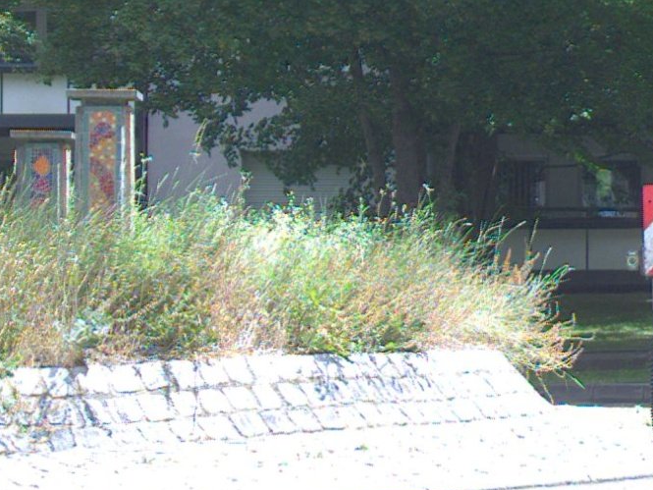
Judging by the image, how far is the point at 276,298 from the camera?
16634 millimetres

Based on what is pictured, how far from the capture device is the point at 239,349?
16.4 m

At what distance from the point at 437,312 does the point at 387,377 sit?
671 millimetres

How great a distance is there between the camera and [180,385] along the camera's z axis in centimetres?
1569

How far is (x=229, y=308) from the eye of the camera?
16.1 m

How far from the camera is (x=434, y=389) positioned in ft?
56.6

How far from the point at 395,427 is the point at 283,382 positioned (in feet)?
2.19

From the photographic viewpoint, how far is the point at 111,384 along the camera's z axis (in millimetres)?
15471

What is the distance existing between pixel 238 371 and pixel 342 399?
0.64 metres

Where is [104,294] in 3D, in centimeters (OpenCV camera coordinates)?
(-104, 23, 1584)

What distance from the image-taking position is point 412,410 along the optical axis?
1679cm

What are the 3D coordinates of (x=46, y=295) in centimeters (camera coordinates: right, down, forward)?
(-130, 23, 1568)

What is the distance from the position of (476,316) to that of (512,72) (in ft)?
64.8

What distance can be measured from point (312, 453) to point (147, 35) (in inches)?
822

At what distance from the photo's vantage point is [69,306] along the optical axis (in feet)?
51.4

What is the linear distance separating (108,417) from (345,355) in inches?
70.2

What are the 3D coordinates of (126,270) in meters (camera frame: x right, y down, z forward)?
(-0.95, 0.12, 15.99)

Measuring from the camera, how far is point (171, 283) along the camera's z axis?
16.1m
